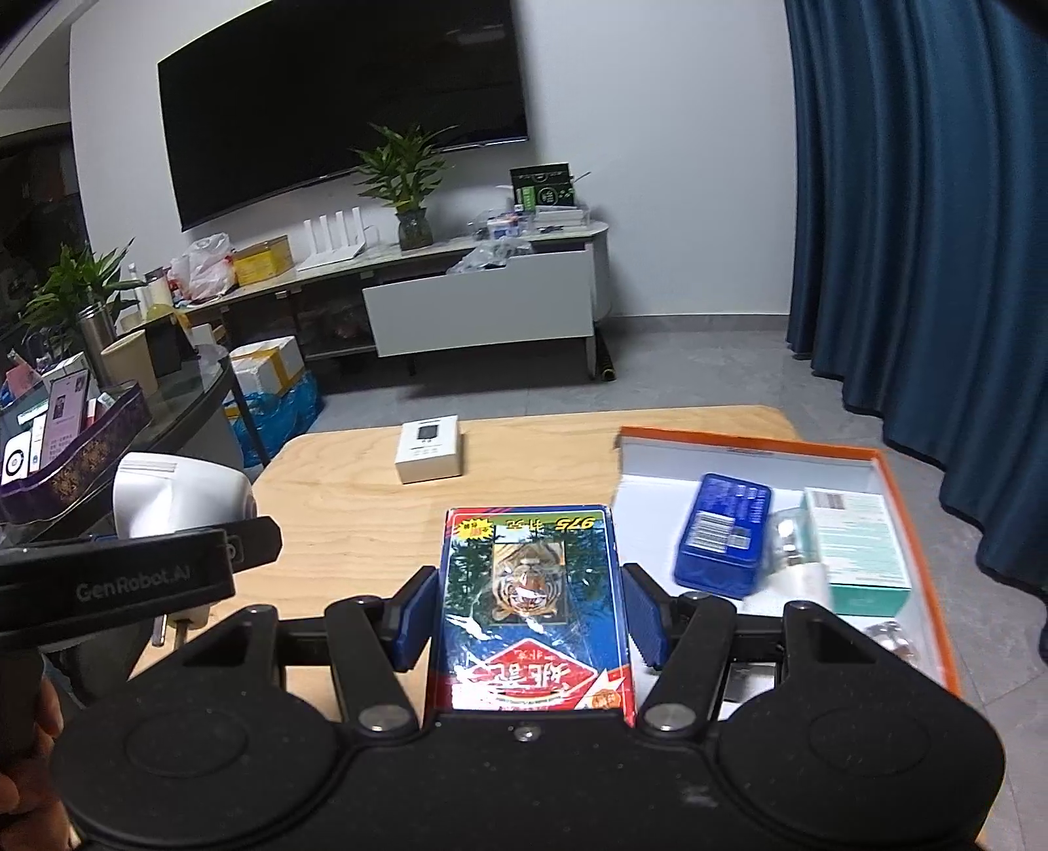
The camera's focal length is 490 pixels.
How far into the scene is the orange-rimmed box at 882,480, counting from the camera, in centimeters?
30.8 centimeters

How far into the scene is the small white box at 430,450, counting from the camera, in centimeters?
44.3 centimeters

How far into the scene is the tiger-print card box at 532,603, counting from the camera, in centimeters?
11.5 centimeters

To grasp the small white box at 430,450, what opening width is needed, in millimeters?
63 millimeters

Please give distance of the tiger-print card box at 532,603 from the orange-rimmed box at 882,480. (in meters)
0.334 meters

